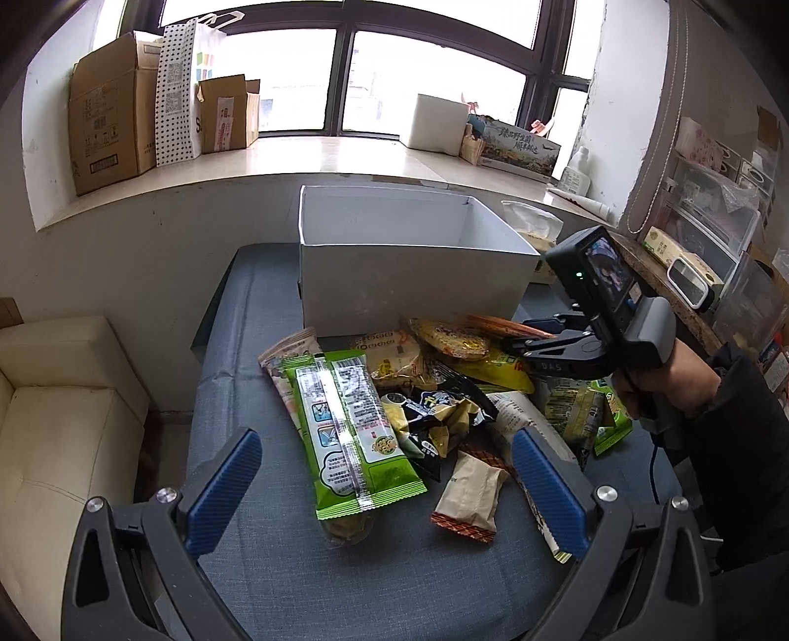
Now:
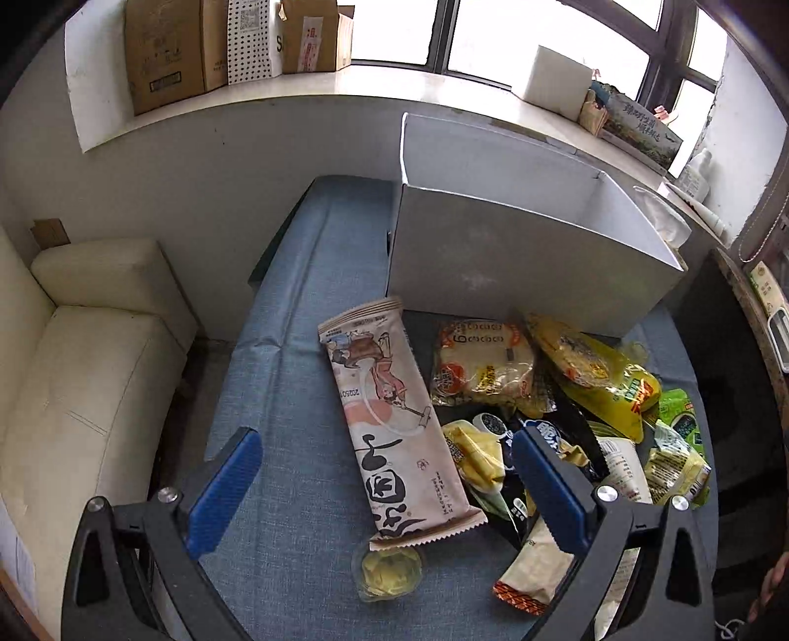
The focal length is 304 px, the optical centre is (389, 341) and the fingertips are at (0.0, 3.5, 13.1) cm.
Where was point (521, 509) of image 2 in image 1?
[430, 448]
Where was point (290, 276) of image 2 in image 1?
[232, 326]
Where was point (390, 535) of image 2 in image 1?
[343, 493]
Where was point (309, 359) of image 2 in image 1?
[255, 381]
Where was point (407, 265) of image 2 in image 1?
[315, 303]
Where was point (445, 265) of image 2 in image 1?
[345, 297]
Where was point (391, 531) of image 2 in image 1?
[344, 491]
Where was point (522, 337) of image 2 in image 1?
[409, 336]
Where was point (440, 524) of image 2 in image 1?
[384, 482]
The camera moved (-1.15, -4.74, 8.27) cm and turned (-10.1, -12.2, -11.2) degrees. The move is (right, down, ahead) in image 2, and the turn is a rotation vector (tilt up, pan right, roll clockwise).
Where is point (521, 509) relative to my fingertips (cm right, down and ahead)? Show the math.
In image 1: (430, 448)
Lens distortion: too large to triangulate
Estimated depth ≈ 15.2 cm
Right of the camera ≈ 8.1 cm
Down from the camera ≈ 10.3 cm
Offset = (right, down, depth) − fingertips = (8.1, 10.3, 15.2) − (0.0, 3.5, 13.1) = (8.1, 6.8, 2.1) cm
If I closed now, would that point be between the fingertips? no
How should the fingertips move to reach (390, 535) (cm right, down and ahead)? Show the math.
In image 1: (343, 493)
Lens distortion: too large to triangulate
Estimated depth ≈ 14.7 cm
Right of the camera ≈ 0.0 cm
Down from the camera ≈ 11.0 cm
Offset = (right, down, depth) − fingertips = (0.0, 11.0, 14.7) − (0.0, 3.5, 13.1) = (0.0, 7.5, 1.6) cm
If I closed now, would that point be between the fingertips? no
